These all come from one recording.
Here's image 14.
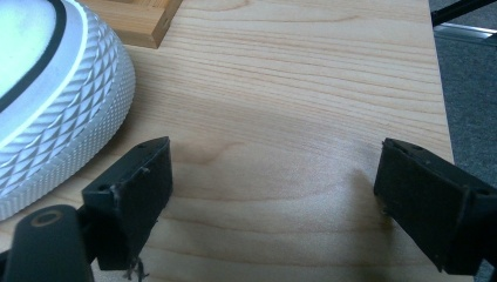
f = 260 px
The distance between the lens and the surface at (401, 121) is 11.6 centimeters.
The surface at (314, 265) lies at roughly 9.1 centimeters from the camera.
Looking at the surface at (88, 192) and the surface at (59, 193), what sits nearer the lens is the surface at (88, 192).
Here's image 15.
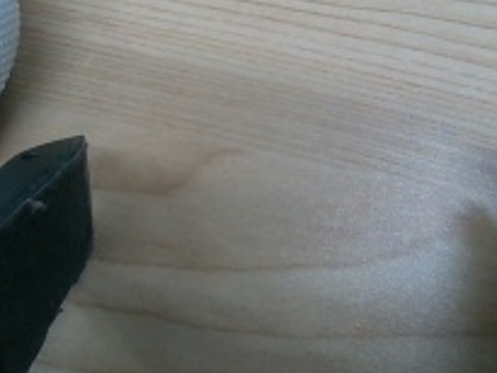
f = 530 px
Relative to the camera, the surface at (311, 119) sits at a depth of 11.5 centimeters.
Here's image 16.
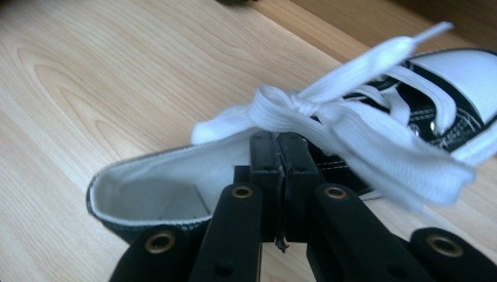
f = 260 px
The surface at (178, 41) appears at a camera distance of 23.7 centimeters.
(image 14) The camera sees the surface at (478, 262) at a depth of 6.3 centimeters.
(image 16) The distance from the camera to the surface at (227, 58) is 22.8 centimeters.
